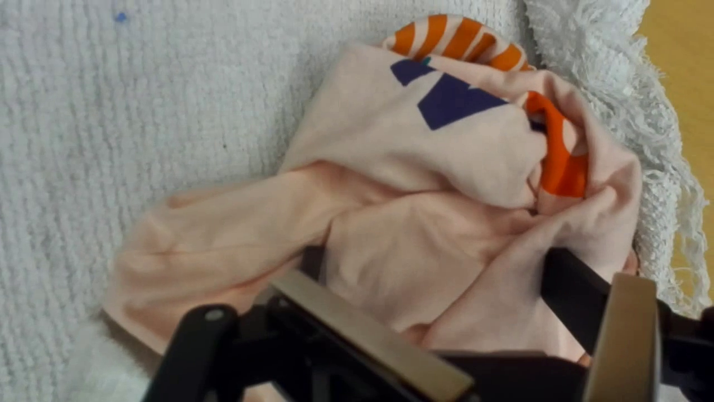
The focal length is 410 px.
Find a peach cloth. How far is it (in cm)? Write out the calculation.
Pixel: (425, 204)
Endpoints: (174, 196), (638, 206)
Size in pixels = √((638 − 174)² + (206 − 196)²) = 464 px
Actual size ≈ 17.8 cm
Depth = focal length × actual size / size in pixels = 410 × 17.8 / 464 = 15.7 cm
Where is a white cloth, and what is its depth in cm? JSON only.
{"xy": [154, 99], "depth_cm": 16.0}
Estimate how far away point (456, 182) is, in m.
0.149
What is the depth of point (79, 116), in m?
0.153
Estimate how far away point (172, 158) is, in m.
0.165
